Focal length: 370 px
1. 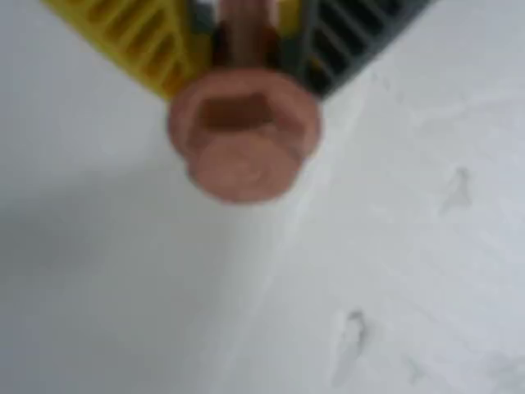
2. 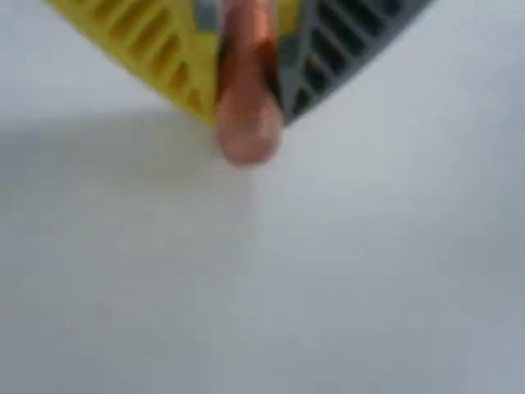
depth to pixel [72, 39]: 5 inches
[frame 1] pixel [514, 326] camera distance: 7 inches
